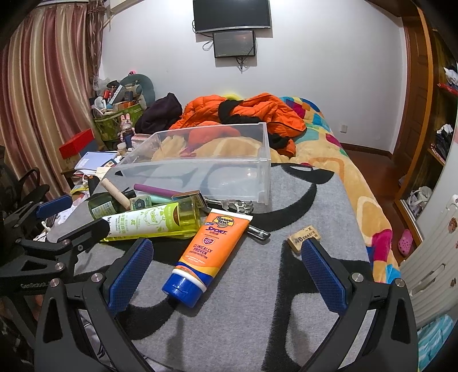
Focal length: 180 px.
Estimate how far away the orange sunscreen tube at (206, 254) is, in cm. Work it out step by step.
True size ≈ 4.4 cm
Opposite edges: (189, 243), (223, 265)
Apparent size = √((223 - 189)² + (265 - 243)²) = 40 px
Distance from the camera = focal length · true size / apparent size = 180 · 4.4 / 40 = 19.8 cm
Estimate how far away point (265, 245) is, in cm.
21.1
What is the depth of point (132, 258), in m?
0.081
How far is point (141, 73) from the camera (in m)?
1.559
